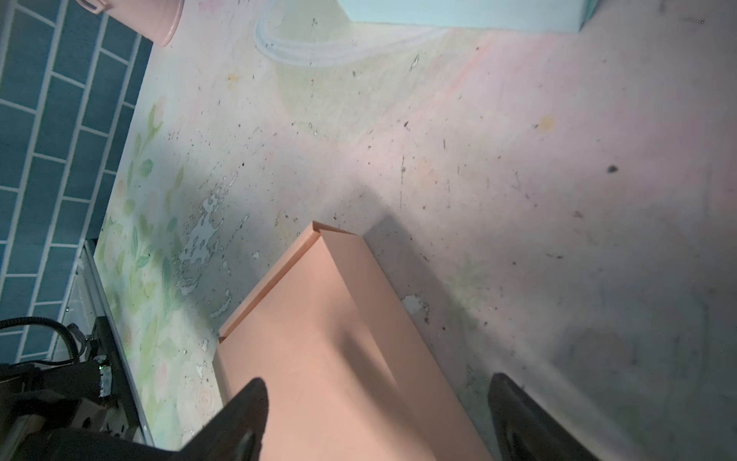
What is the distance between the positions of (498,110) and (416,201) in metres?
0.059

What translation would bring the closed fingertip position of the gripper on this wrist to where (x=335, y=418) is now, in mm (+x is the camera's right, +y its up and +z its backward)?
(-16, -23, -21)

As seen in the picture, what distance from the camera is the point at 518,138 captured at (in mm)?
127

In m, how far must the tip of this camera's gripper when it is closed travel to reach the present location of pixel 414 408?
0.020

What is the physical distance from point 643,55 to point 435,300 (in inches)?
5.16

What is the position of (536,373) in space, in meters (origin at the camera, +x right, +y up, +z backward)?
(0.071, -0.054, -0.114)

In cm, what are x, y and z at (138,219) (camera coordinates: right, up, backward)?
(-34.8, 3.0, -38.2)

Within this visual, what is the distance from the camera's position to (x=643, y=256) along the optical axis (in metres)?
0.100

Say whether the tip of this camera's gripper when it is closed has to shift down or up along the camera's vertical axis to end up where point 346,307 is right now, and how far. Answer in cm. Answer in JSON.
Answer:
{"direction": "up", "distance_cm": 2.2}

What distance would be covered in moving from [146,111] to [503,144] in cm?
52.8

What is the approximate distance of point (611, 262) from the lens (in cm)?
10.5

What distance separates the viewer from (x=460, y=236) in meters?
0.137

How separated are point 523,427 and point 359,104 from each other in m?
0.182

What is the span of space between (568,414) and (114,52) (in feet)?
2.354

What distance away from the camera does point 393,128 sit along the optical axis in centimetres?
16.4

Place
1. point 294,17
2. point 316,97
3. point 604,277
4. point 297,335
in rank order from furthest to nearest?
point 294,17 → point 316,97 → point 297,335 → point 604,277

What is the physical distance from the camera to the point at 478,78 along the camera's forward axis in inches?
5.48

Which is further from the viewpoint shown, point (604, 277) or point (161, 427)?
point (161, 427)

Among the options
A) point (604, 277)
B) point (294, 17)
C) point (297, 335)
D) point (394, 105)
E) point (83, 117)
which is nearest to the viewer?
point (604, 277)

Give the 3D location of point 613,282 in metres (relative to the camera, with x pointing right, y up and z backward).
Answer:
(0.096, -0.015, -0.104)

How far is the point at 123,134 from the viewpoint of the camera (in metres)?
0.490

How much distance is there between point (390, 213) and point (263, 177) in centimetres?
13.5

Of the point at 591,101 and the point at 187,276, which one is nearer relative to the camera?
the point at 591,101

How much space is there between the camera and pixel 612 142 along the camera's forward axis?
0.108 metres

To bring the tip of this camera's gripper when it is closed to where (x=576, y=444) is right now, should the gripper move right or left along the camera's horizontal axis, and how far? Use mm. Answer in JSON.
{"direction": "right", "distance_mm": 52}

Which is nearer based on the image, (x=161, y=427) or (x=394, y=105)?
(x=394, y=105)

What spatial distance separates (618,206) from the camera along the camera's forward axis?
0.105 meters
